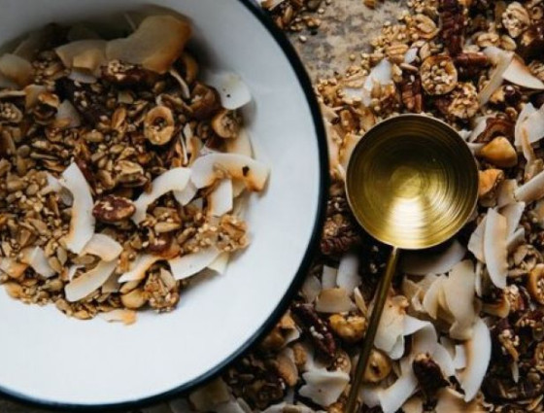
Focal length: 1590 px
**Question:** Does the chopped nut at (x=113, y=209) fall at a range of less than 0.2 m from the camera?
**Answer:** No.

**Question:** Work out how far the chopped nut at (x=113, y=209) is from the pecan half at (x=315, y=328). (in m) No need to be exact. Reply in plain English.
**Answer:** Close to 0.09 m.

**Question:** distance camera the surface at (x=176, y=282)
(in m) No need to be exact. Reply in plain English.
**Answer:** Around 0.57 m.

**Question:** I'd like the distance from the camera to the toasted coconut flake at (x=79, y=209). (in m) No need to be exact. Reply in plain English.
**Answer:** I'd estimate 0.57 m.

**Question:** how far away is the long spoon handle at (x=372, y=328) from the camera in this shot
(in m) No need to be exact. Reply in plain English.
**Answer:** Around 0.59 m.

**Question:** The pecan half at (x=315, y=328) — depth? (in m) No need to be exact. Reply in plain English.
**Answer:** Around 0.59 m.

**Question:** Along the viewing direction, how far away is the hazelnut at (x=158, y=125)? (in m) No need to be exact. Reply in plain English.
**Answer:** Around 0.57 m.

